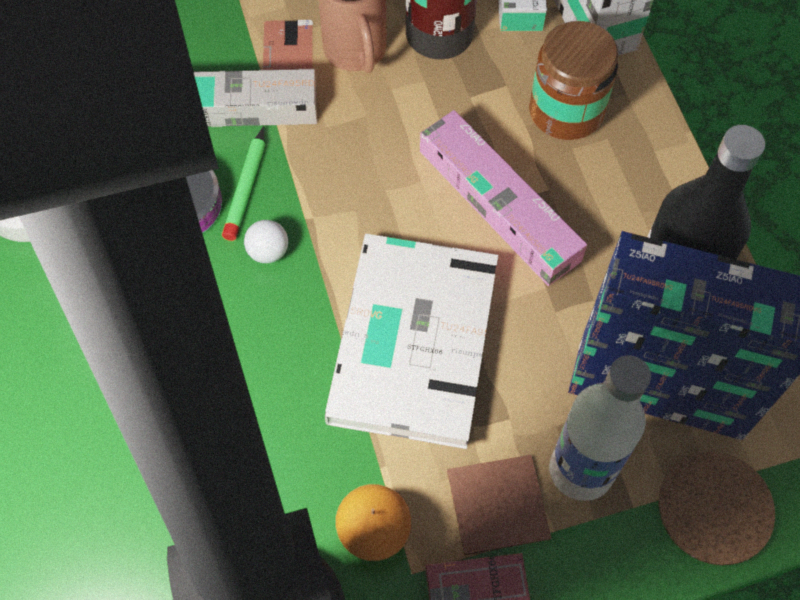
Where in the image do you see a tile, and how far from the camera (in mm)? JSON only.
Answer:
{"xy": [498, 504], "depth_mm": 1002}

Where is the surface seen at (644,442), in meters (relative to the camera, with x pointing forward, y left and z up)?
(1.033, -0.227, -0.132)

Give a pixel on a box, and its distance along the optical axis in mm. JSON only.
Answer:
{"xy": [258, 97], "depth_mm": 1156}

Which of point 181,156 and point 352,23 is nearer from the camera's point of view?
point 181,156

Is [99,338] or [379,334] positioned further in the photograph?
[379,334]

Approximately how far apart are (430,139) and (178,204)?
0.657 metres

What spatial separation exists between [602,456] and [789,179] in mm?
1369

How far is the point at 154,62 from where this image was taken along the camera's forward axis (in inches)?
16.43

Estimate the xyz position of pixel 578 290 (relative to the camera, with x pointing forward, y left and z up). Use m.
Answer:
(1.101, -0.176, 0.009)

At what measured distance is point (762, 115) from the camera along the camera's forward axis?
2151 millimetres

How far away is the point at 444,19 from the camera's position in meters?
1.163

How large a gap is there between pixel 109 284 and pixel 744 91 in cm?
189.9

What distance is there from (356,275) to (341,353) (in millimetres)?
84

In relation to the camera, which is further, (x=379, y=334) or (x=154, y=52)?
(x=379, y=334)

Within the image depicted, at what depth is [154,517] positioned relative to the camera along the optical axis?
1.001m

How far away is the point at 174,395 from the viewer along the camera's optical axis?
22.62 inches

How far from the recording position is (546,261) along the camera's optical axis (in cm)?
107.3

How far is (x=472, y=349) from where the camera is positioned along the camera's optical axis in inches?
41.22

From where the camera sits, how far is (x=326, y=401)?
3.444 ft
